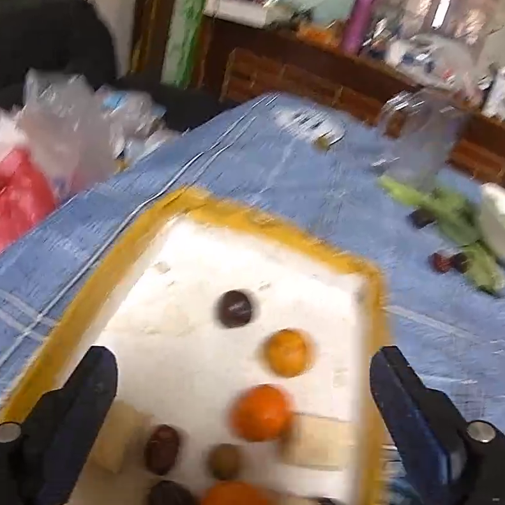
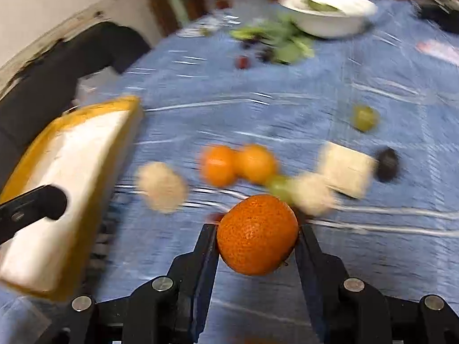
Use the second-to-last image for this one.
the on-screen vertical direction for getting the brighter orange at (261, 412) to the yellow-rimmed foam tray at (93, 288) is up
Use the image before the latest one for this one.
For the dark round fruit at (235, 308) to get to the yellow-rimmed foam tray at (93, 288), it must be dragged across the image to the left.
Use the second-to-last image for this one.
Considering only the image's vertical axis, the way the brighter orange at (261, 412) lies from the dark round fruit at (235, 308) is down.
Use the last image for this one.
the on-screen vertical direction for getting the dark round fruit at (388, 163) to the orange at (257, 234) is down
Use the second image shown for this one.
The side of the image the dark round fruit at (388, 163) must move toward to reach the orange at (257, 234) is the left.
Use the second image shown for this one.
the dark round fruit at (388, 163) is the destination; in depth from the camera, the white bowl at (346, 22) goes closer
